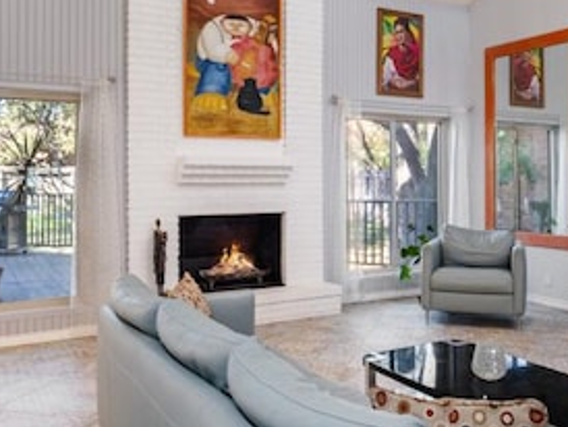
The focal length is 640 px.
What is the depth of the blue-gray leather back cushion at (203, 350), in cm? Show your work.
Endpoints: (162, 299), (243, 343)
True size ≈ 29.5 cm
Size in pixels = √((243 - 162)² + (343 - 299)²) = 92 px
Depth = focal length · true size / size in pixels = 640 · 29.5 / 92 = 205.2 cm
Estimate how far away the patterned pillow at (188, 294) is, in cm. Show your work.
Endpoints: (166, 291), (210, 311)
True size ≈ 23.9 cm
Size in pixels = √((210 - 166)² + (311 - 291)²) = 48 px
Depth = focal length · true size / size in pixels = 640 · 23.9 / 48 = 318.7 cm
